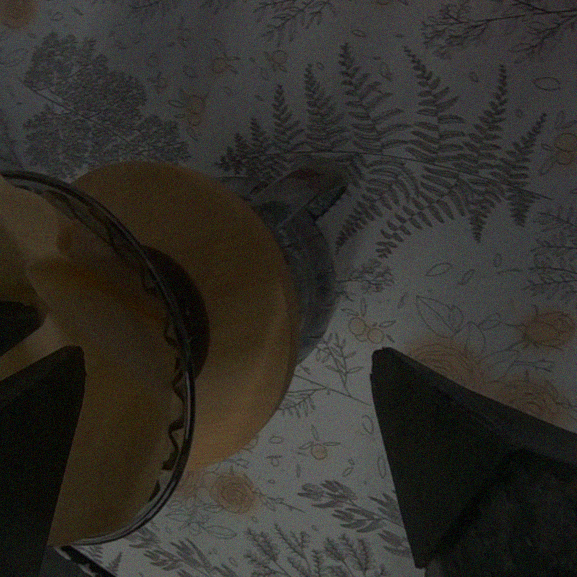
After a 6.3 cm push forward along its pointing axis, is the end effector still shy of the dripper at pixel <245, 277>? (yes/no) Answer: No.
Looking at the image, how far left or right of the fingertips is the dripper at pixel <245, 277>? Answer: Right by 0.6 cm.
